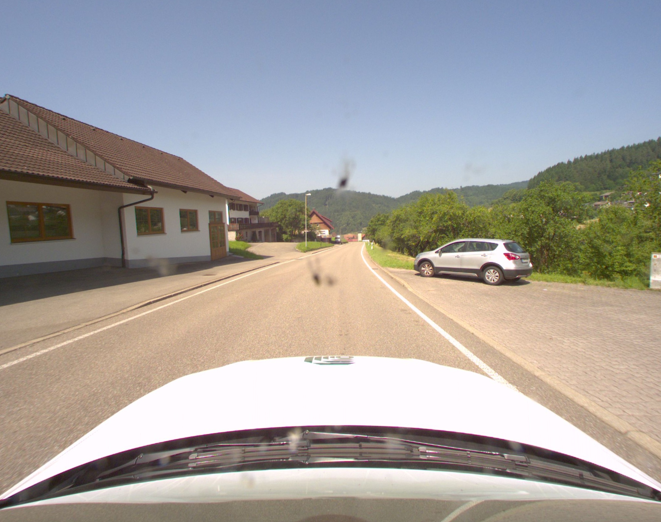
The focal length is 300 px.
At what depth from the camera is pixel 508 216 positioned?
23355 mm

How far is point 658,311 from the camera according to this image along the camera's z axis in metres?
6.71

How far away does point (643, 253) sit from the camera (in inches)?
683

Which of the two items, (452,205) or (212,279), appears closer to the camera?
(212,279)

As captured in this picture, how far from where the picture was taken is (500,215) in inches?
1082

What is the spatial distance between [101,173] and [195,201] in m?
8.24

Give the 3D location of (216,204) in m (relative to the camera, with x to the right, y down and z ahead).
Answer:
(-9.33, -4.63, 24.33)

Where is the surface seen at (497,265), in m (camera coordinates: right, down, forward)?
(5.70, 0.12, 10.54)

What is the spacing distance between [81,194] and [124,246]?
2824mm

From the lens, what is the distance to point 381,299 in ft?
26.5

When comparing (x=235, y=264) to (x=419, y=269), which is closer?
(x=419, y=269)

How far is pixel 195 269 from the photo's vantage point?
16.8 m

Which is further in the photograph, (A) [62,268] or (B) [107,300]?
(A) [62,268]

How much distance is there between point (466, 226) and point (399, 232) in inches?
250

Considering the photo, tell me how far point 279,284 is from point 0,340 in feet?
23.0

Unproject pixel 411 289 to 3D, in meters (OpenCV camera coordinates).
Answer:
(2.52, 0.87, 9.59)

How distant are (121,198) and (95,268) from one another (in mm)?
3429

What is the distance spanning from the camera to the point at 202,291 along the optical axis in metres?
9.87

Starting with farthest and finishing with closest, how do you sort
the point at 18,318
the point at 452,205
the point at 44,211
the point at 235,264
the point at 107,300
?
the point at 452,205, the point at 235,264, the point at 44,211, the point at 107,300, the point at 18,318

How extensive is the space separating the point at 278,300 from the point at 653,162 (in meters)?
34.3

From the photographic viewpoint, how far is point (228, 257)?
2574cm

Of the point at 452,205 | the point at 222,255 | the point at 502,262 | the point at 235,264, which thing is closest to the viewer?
the point at 502,262

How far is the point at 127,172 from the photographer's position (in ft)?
43.8
